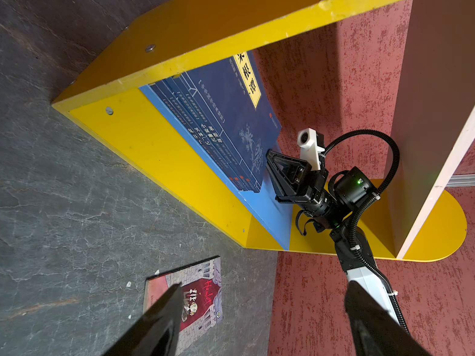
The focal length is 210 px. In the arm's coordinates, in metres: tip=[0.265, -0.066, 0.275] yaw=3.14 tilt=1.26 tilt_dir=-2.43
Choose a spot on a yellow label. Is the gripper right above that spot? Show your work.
Yellow label: pixel (245, 75)
Going straight down, the gripper lands at: (0, 259)
Error right in the picture ≈ 0.120 m
Error up in the picture ≈ 0.209 m
Picture right, in the arm's axes = (cos(yaw), sin(yaw)) = (cos(3.14), sin(3.14)) = (-1.000, 0.002)
Picture up, in the arm's axes = (-sin(yaw), cos(yaw)) = (-0.002, -1.000)
Move = error right × picture right + error up × picture up = 0.120 × (-1.000, 0.002) + 0.209 × (-0.002, -1.000) = (-0.120, -0.209) m
Goal = tip + move = (0.265, -0.066) + (-0.120, -0.209) = (0.145, -0.275) m
Length of the move = √((-0.120)² + (-0.209)²) = 0.241 m
Lined up (within 0.02 m)? 0.241 ≥ 0.02, so no
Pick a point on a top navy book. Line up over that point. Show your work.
Top navy book: pixel (237, 108)
Going straight down, the gripper lands at: (0, 259)
Error right in the picture ≈ 0.111 m
Error up in the picture ≈ 0.161 m
Picture right, in the arm's axes = (cos(yaw), sin(yaw)) = (cos(3.14), sin(3.14)) = (-1.000, 0.002)
Picture up, in the arm's axes = (-sin(yaw), cos(yaw)) = (-0.002, -1.000)
Move = error right × picture right + error up × picture up = 0.111 × (-1.000, 0.002) + 0.161 × (-0.002, -1.000) = (-0.111, -0.161) m
Goal = tip + move = (0.265, -0.066) + (-0.111, -0.161) = (0.154, -0.227) m
Length of the move = √((-0.111)² + (-0.161)²) = 0.196 m
Lined up before the move (within 0.02 m)? 0.196 ≥ 0.02, so no
